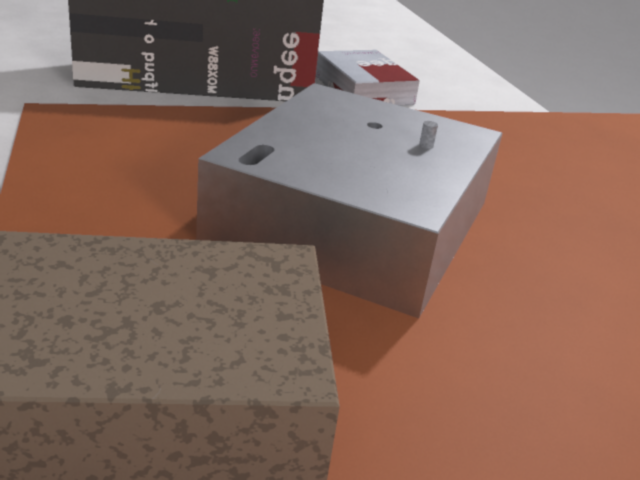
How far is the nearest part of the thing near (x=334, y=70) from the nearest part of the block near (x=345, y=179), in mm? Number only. 75
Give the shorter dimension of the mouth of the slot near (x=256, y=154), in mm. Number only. 8
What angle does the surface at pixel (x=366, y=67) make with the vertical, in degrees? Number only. 90
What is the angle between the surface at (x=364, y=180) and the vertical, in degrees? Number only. 90
